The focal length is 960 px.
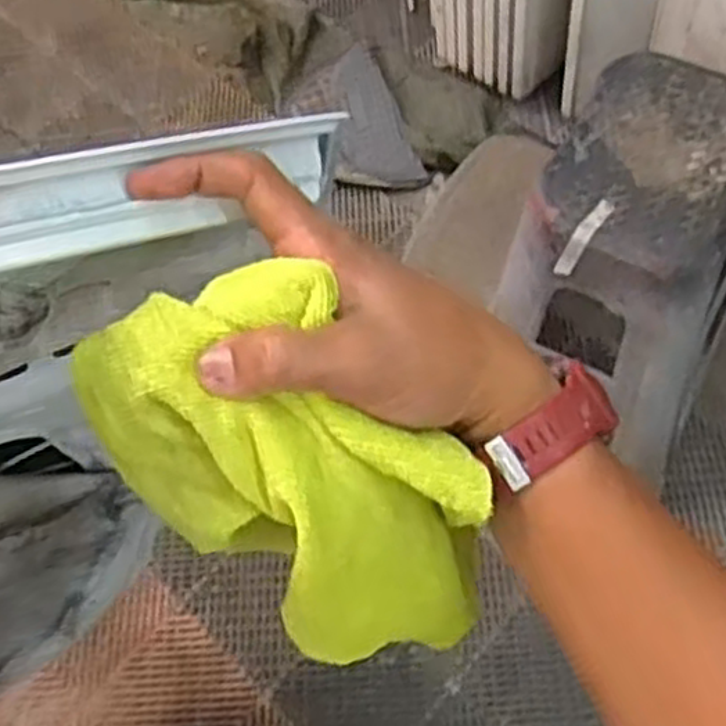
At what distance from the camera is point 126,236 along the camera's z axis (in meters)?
0.381

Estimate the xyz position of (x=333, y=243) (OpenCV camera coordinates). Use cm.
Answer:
(-1.2, -4.7, 37.5)

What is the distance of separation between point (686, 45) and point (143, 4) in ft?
4.311

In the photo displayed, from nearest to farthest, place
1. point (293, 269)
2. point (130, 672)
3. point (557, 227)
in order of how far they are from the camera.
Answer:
point (293, 269)
point (557, 227)
point (130, 672)

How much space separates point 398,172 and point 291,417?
1.605 m

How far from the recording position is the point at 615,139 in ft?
3.845

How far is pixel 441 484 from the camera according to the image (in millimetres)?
363

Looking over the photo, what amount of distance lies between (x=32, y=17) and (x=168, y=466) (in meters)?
2.186

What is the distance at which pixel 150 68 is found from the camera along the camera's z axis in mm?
2146

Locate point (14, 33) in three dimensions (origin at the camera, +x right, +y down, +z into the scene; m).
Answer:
(-0.833, -0.786, 2.240)

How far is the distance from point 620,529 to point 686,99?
97.5 centimetres

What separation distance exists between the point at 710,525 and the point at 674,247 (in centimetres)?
64.1

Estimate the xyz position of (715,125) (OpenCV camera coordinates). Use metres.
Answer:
(0.449, -0.301, 1.182)

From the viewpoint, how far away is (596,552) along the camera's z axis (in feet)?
1.205

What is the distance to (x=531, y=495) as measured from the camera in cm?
37.7

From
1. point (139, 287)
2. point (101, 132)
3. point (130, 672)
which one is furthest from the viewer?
point (101, 132)

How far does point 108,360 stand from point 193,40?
196.3 centimetres

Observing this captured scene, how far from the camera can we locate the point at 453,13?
1808 mm

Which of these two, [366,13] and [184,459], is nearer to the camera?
[184,459]

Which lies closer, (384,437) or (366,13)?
(384,437)

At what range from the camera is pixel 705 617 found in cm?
35.6

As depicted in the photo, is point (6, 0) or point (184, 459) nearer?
point (184, 459)

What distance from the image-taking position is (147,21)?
7.217 ft
